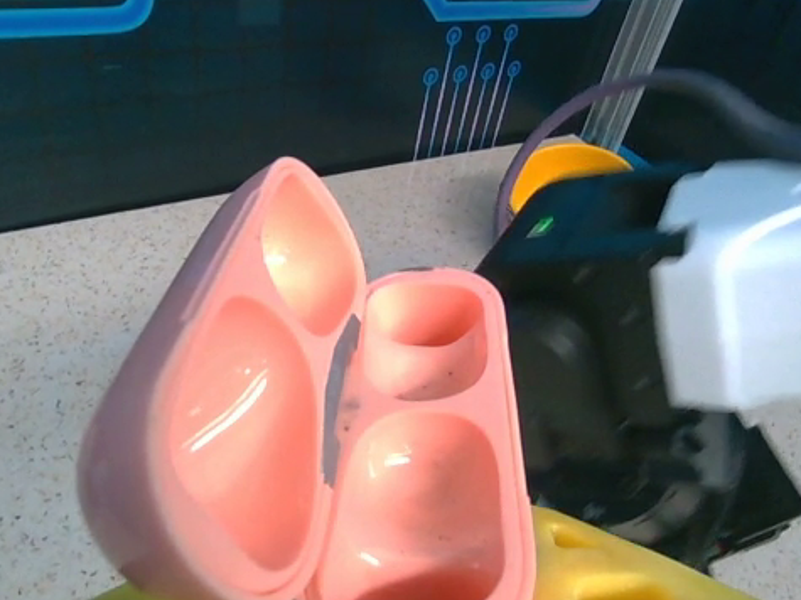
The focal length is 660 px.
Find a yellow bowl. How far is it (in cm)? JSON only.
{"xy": [555, 162], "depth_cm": 56.6}
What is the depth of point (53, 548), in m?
0.32
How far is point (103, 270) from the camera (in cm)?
47.5
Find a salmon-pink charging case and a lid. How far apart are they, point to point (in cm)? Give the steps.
Salmon-pink charging case: pixel (304, 439), depth: about 6.3 cm
Lid: pixel (206, 469), depth: about 5.3 cm
Gap across the image: about 0.6 cm
Depth gap = 6.3 - 5.3 = 1.0 cm
Distance = sqrt(gap across the image^2 + depth gap^2) = sqrt(0.6^2 + 1.0^2) = 1.2 cm
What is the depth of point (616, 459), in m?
0.20
